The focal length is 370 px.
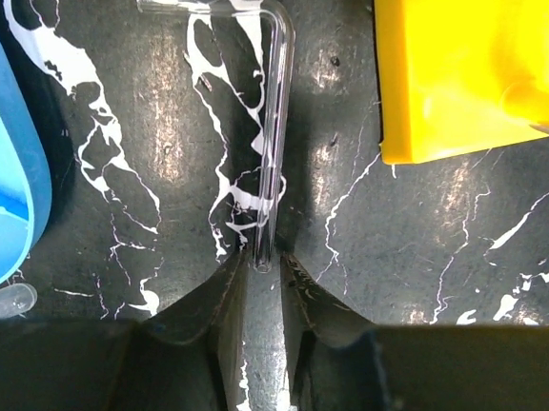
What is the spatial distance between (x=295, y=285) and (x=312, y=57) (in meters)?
0.072

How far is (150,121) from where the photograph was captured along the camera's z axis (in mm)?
126

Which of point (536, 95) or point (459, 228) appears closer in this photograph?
point (536, 95)

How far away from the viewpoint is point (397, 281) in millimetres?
158

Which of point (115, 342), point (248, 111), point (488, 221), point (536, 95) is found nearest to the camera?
point (115, 342)

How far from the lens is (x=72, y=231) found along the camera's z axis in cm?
14.3

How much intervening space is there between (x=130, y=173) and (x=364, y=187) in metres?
0.086

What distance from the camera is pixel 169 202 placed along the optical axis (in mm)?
139

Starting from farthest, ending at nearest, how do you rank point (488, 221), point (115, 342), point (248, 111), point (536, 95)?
1. point (488, 221)
2. point (248, 111)
3. point (536, 95)
4. point (115, 342)

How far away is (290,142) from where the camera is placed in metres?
0.132

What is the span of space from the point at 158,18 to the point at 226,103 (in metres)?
0.032

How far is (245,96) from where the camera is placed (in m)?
0.124

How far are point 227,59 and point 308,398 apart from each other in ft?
0.329

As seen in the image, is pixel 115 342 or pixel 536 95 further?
pixel 536 95

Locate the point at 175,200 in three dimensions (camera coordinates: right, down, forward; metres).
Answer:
(-0.037, -0.002, 0.139)

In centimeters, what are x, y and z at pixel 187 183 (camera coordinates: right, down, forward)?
(-3.2, -0.8, 13.6)

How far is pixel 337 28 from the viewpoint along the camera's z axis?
117 millimetres

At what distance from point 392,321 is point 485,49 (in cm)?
11.4

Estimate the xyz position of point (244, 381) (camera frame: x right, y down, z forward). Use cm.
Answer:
(-1.5, 8.7, 18.1)

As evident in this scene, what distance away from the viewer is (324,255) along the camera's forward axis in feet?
0.497

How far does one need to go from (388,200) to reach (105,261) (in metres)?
0.115

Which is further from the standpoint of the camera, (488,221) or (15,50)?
(488,221)

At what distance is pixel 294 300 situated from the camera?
0.094m
